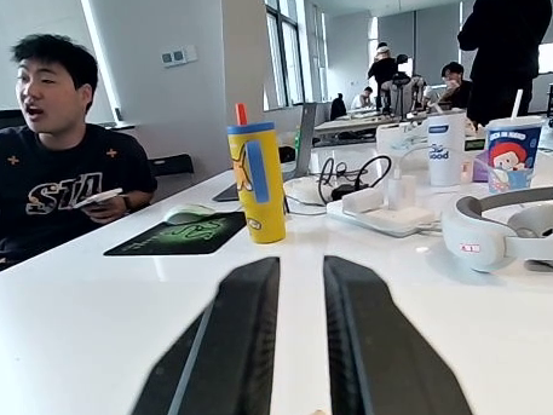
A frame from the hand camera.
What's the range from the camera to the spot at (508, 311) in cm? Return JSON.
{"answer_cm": 35.3}
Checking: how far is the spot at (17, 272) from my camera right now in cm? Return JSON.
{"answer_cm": 69.3}
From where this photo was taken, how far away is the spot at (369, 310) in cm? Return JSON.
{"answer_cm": 7.0}
